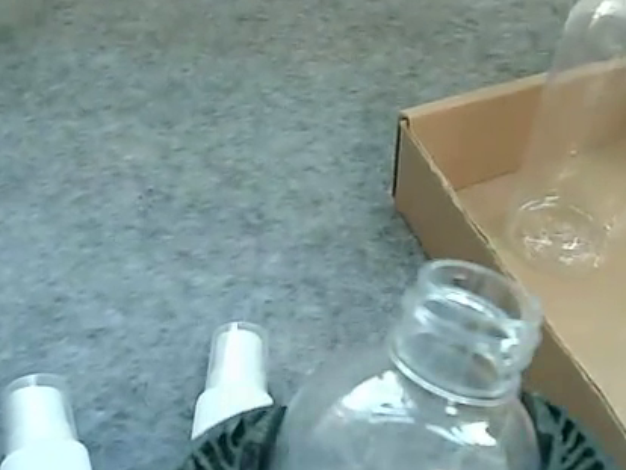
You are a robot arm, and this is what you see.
The surface at (472,448) is at a depth of 95 millimeters.
Going straight from the surface at (277,321) to the surface at (472,448) covers 137 millimeters.
Measured from the camera, the uncapped bottle at (449,377) is 96 millimeters away.
The 3D distance between the surface at (147,352) and the uncapped bottle at (449,377) comes to 145 millimeters.
Of the surface at (280,20) and the surface at (277,321), the one nearer the lens is the surface at (277,321).
